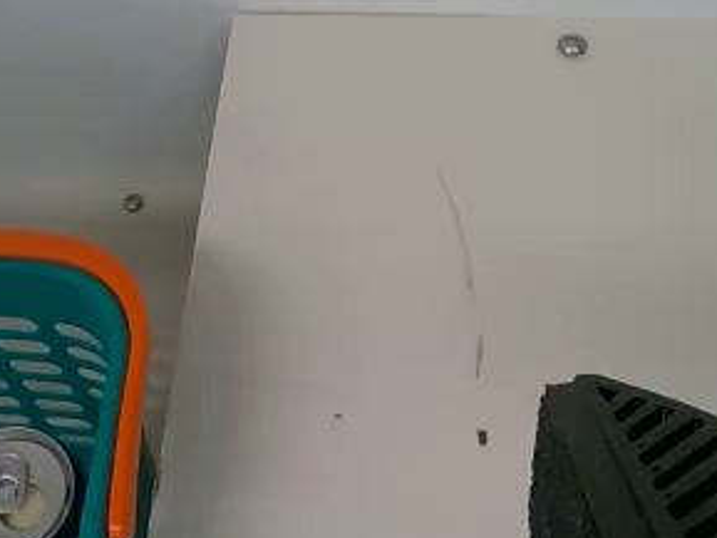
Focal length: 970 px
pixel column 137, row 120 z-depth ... 0.57 metres
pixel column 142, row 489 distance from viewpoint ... 0.36 metres
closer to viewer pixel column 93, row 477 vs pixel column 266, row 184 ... pixel column 93, row 477
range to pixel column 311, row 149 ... 0.45 metres
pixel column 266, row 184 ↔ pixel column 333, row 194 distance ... 0.03 metres
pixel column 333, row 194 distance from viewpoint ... 0.44 metres
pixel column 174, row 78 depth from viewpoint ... 0.54 metres
